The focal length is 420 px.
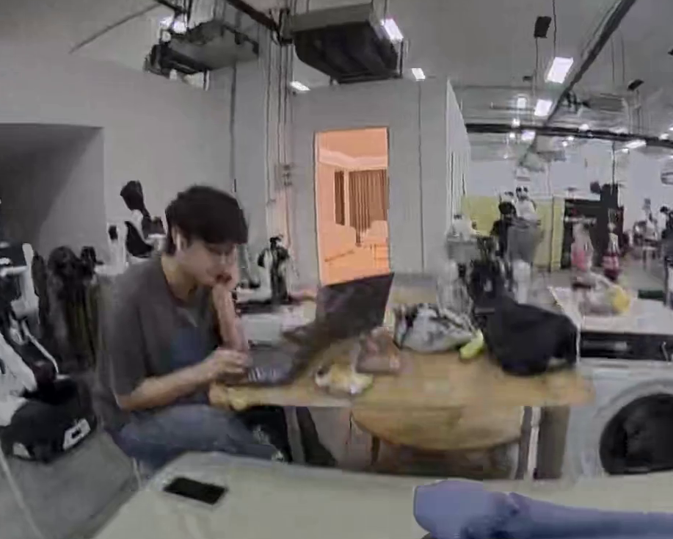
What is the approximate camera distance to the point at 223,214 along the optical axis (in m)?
1.237

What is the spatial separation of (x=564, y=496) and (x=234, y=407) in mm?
906

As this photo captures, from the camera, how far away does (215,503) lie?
2.960ft

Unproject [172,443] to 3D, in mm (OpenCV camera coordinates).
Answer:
(-502, 469, 1110)

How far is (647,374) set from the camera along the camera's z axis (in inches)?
36.03

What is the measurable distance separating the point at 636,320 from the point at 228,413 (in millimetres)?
1267

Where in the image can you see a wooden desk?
[442,390]

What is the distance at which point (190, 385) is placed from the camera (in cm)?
117.7

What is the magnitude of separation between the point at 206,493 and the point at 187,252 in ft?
2.192

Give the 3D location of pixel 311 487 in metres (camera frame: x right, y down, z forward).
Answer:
(-0.085, 0.526, 0.944)

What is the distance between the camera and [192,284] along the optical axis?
4.135 feet

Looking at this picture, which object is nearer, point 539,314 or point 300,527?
point 300,527

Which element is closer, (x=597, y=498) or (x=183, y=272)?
(x=597, y=498)

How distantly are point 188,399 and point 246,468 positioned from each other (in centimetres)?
27.9

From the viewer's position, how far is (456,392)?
1.050 meters

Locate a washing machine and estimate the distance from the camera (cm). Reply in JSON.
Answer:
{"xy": [649, 418], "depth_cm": 94.6}

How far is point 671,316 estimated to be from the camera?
103.3 cm

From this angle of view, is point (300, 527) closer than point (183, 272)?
Yes

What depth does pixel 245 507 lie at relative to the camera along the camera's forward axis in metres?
0.884
